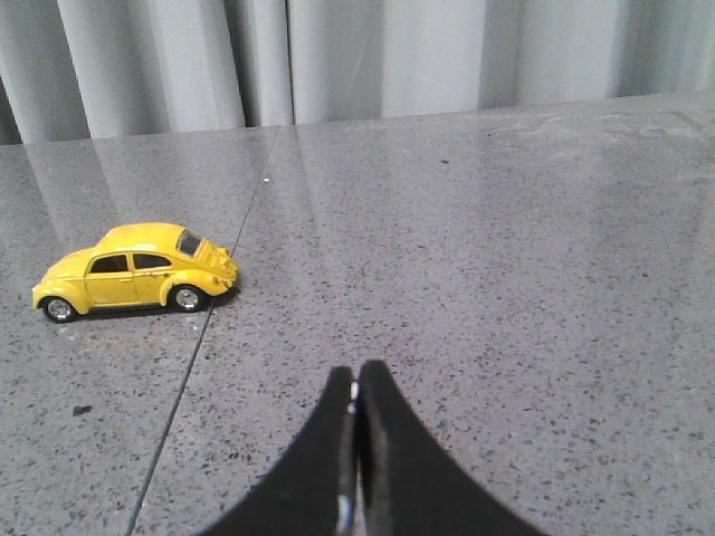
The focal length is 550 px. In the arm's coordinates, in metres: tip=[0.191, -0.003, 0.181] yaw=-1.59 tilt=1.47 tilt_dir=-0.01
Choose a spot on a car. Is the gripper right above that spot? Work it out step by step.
Car: pixel (154, 262)
Where the gripper would land: below the picture
Offset right in the picture ≈ -0.115 m
Offset up in the picture ≈ 0.169 m
Picture right, in the arm's axes = (cos(yaw), sin(yaw)) = (cos(-1.59), sin(-1.59)) = (-0.019, -1.000)
Picture up, in the arm's axes = (-sin(yaw), cos(yaw)) = (1.000, -0.019)
Move = offset right × picture right + offset up × picture up = -0.115 × (-0.019, -1.000) + 0.169 × (1.000, -0.019) = (0.171, 0.112) m
New position = tip + move = (0.191, -0.003) + (0.171, 0.112) = (0.362, 0.109) m
Distance to move = √(0.171² + 0.112²) = 0.204 m
Lined up (within 0.02 m)? 0.204 ≥ 0.02, so no
